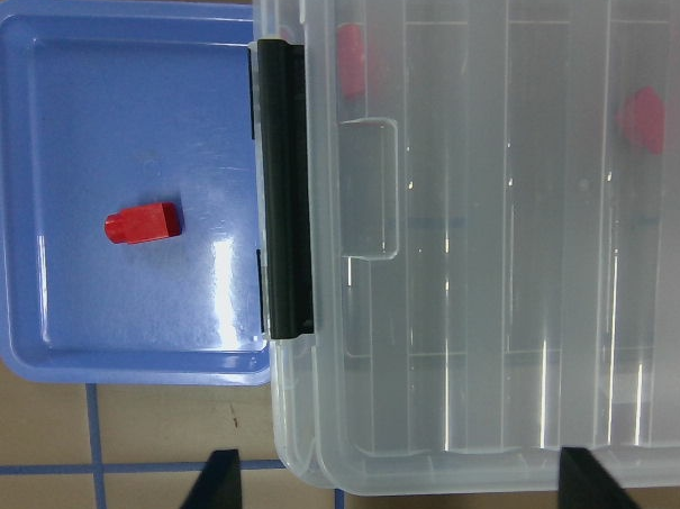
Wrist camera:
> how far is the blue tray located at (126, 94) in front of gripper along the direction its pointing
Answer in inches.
12.8 inches
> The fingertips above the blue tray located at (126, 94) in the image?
no
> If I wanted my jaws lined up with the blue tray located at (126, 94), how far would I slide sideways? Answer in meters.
left: 0.224 meters
